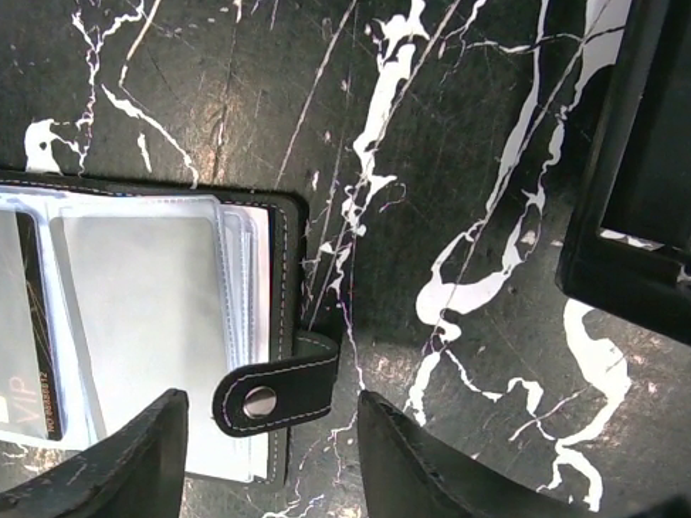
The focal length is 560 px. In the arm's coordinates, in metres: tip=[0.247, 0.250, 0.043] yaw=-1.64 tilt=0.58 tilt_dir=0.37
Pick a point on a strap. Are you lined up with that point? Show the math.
Strap: at (270, 396)
Spot straight below the gripper: (274, 407)
Gap right in the image ~ 0.000 m
Gap up in the image ~ 0.003 m
Image right, in the arm's axes = (cos(yaw), sin(yaw)) = (cos(-1.64), sin(-1.64)) = (-0.069, -0.998)
Image up, in the arm's axes = (-sin(yaw), cos(yaw)) = (0.998, -0.069)
Move = gap right * image right + gap up * image up = 0.000 * (-0.069, -0.998) + 0.003 * (0.998, -0.069) = (0.003, 0.000) m
New position = tip + move = (0.247, 0.250) + (0.003, 0.000) = (0.250, 0.250) m
Length of the move = sqrt(0.003**2 + 0.000**2) = 0.003 m
Lined up (within 0.02 m)? 0.003 < 0.02, so yes
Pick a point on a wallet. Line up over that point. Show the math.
Wallet: at (53, 300)
Spot straight below the gripper: (274, 407)
Gap right in the image ~ -0.079 m
Gap up in the image ~ 0.019 m
Image right, in the arm's axes = (cos(yaw), sin(yaw)) = (cos(-1.64), sin(-1.64)) = (-0.069, -0.998)
Image up, in the arm's axes = (-sin(yaw), cos(yaw)) = (0.998, -0.069)
Move = gap right * image right + gap up * image up = -0.079 * (-0.069, -0.998) + 0.019 * (0.998, -0.069) = (0.024, 0.078) m
New position = tip + move = (0.247, 0.250) + (0.024, 0.078) = (0.271, 0.328) m
Length of the move = sqrt(0.024**2 + 0.078**2) = 0.082 m
Lined up before moving (within 0.02 m)? 0.082 >= 0.02, so no
